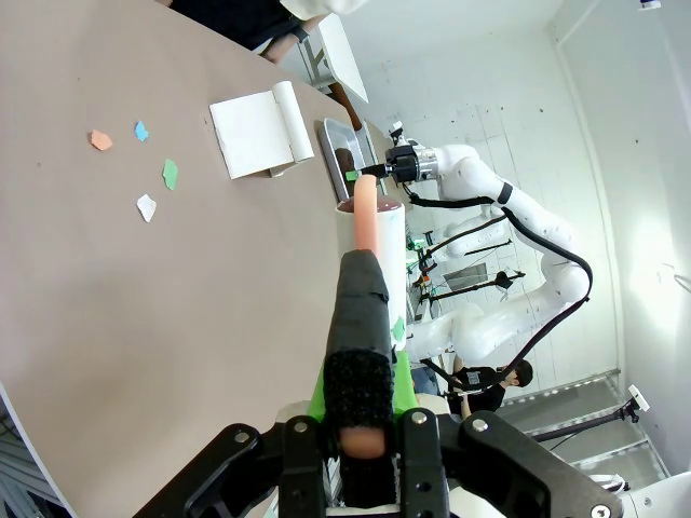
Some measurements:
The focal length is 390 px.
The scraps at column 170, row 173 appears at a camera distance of 1.2 ft.
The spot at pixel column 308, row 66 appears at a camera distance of 5.1 ft.
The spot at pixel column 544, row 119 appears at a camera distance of 11.7 ft.
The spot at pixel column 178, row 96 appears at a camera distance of 1.2 ft.
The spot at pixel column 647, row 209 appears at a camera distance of 8.2 ft.
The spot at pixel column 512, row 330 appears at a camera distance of 3.3 ft.
